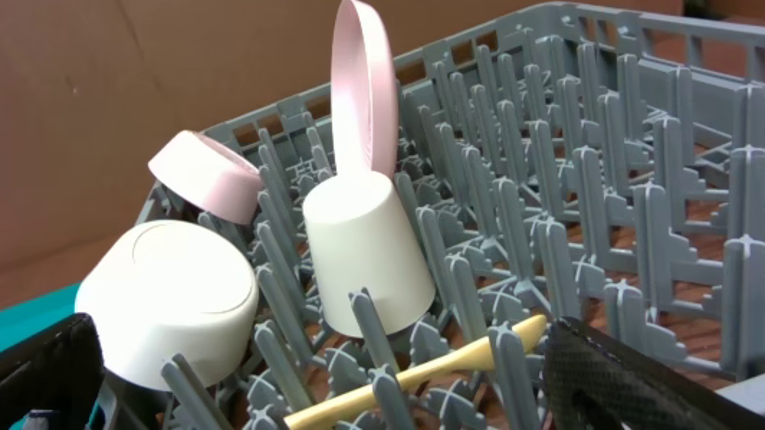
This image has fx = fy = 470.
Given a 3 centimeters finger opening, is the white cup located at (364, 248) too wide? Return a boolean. True
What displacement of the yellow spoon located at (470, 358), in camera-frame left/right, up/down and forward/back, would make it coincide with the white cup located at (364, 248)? Left: 5.5 centimeters, up: 5.5 centimeters, forward: 2.2 centimeters
